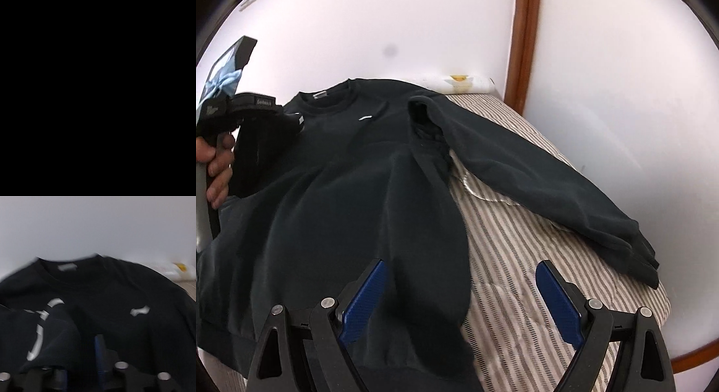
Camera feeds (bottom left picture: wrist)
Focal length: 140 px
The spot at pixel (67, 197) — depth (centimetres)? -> Around 26.0 centimetres
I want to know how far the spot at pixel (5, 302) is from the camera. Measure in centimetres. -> Around 25.9 centimetres
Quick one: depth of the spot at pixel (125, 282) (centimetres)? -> Around 33.6 centimetres
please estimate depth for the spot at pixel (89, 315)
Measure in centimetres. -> Around 26.4 centimetres
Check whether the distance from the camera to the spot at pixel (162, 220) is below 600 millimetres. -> Yes
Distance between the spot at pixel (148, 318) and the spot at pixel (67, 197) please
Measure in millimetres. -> Around 318 millimetres
